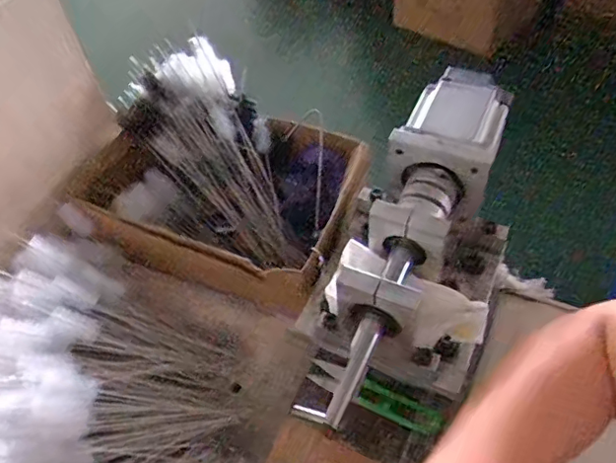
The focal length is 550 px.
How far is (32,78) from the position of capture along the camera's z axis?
1.767 ft

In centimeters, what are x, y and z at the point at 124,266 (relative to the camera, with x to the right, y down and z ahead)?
(-19.6, 3.7, 59.1)

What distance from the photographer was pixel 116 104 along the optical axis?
2.082 ft

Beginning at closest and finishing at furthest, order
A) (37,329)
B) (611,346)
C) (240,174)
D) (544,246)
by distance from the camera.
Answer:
1. (611,346)
2. (37,329)
3. (544,246)
4. (240,174)

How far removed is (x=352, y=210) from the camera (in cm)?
56.1

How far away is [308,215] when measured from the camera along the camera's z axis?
0.602m

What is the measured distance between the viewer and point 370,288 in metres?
0.390

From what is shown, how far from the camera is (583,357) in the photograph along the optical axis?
0.351 metres

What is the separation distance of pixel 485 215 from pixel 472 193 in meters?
0.032

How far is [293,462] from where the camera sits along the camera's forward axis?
44.1 centimetres

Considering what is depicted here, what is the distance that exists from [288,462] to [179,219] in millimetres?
284

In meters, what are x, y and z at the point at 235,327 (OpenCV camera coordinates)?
(-0.077, 0.101, 0.586)

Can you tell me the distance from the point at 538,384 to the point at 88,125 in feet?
1.706

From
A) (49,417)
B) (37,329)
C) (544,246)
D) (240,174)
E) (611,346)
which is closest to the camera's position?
(611,346)

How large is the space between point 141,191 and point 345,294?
1.059 feet

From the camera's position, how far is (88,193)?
2.040ft

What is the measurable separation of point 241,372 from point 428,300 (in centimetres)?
20.0

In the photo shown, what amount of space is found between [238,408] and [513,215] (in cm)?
30.5

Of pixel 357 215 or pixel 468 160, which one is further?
pixel 357 215

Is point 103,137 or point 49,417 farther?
point 103,137

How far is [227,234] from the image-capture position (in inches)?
23.51

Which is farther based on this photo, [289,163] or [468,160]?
[289,163]

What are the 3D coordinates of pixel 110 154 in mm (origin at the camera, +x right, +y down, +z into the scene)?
(-222, -87, 622)
